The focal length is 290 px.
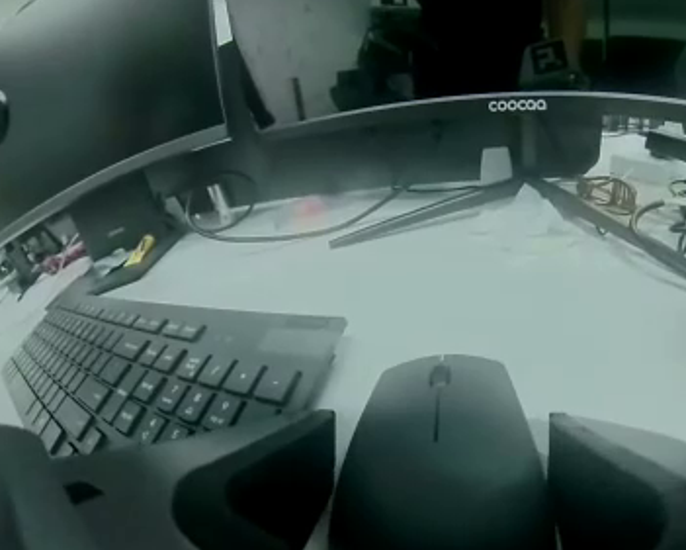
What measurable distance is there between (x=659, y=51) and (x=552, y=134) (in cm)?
16.6

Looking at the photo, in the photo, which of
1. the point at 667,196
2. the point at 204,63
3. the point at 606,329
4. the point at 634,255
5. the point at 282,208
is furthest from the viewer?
the point at 282,208

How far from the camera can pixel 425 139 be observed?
335mm

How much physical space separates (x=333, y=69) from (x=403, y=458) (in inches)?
11.87

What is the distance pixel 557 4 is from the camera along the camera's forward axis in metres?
0.12

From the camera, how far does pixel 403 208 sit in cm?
32.5

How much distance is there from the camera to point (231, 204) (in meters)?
0.50

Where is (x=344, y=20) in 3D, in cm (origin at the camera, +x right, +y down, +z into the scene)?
(-1.3, -22.0, 21.8)

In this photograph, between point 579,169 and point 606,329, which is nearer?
point 606,329

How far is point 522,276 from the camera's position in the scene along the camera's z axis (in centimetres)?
16.9

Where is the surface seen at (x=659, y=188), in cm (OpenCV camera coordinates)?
(35.0, -10.3, 20.3)

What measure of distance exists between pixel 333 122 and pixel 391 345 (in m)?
0.23

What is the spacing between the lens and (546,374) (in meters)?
0.11

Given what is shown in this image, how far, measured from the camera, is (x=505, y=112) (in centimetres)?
18.0

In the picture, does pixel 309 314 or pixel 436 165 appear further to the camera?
pixel 436 165

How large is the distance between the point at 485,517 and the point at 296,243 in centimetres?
29.4

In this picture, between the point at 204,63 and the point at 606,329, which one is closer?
the point at 606,329

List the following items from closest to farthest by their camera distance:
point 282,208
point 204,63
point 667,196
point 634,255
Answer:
point 634,255 < point 667,196 < point 204,63 < point 282,208

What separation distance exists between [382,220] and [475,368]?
226mm

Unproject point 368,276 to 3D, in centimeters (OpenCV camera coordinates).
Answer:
(1.9, 0.2, 22.8)

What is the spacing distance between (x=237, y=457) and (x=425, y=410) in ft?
0.22

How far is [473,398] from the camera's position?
10.2 cm

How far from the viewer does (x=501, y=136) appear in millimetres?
287
